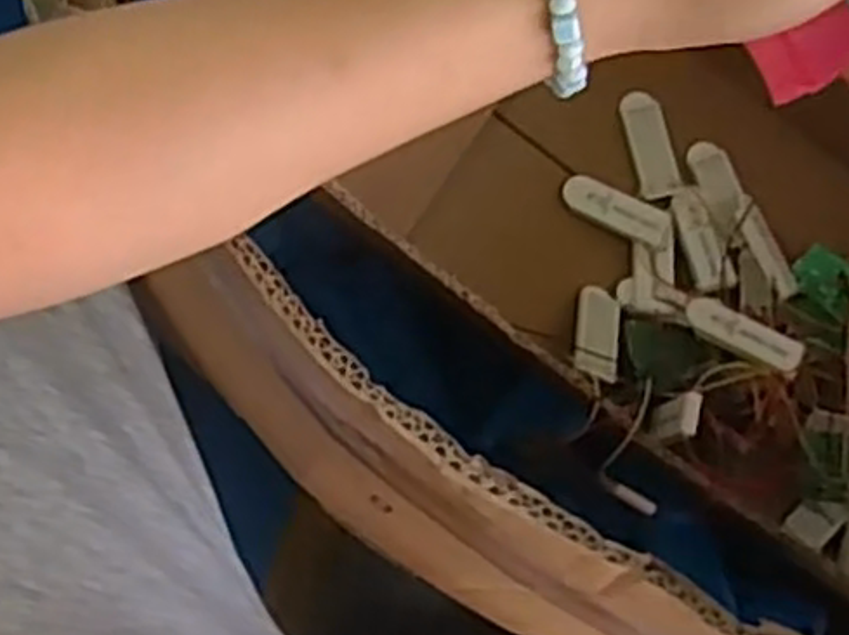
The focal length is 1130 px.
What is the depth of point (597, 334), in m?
0.586
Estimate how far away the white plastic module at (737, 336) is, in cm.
58.4
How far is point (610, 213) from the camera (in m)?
0.608
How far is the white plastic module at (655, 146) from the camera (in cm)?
63.2
